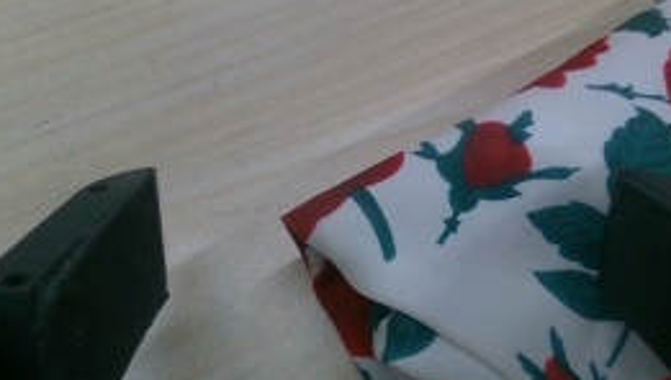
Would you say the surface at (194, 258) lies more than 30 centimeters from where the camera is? No
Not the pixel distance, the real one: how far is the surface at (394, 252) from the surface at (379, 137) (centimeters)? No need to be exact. 5 centimeters
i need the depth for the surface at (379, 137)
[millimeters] 135 millimeters
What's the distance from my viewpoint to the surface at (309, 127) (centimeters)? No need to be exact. 13 centimeters
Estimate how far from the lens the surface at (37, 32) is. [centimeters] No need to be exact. 14 centimeters
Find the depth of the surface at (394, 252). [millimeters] 96 millimeters
